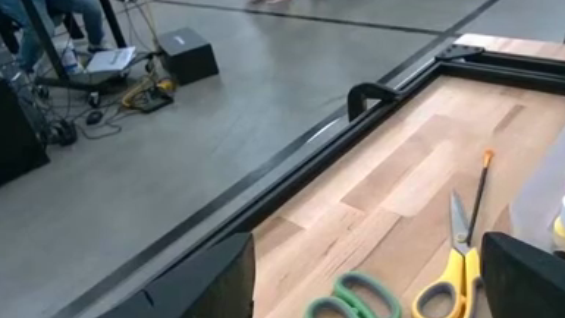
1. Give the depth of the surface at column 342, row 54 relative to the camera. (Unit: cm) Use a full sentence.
The surface at column 342, row 54 is at a depth of 338.2 cm.
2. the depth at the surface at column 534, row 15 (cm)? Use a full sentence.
Looking through the camera, the surface at column 534, row 15 is about 330.4 cm away.
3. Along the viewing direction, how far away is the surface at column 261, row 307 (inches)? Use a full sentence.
From the lens, the surface at column 261, row 307 is about 17.2 in away.
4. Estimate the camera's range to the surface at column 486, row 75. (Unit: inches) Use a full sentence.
Seen from the camera, the surface at column 486, row 75 lies at a depth of 27.9 in.
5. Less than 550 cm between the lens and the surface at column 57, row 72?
Yes
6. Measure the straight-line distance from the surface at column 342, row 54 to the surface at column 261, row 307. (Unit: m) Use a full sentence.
The distance separating the surface at column 342, row 54 and the surface at column 261, row 307 is roughly 3.106 m.
